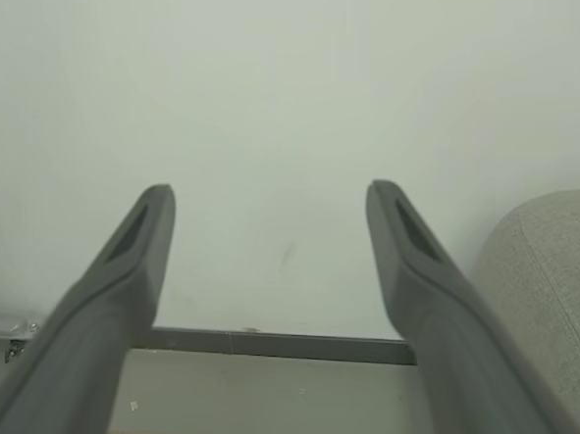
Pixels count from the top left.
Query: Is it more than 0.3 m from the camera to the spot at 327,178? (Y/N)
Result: Y
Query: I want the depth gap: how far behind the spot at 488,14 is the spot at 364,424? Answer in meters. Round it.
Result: Approximately 0.19 m
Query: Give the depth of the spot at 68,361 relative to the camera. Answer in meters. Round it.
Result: Approximately 0.07 m
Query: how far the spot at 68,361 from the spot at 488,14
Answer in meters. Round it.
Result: Approximately 0.53 m
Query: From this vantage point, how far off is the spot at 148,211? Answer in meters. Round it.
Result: Approximately 0.10 m
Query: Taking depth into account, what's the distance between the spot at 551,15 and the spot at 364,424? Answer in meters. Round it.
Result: Approximately 0.54 m
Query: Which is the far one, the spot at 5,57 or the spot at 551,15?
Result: The spot at 5,57
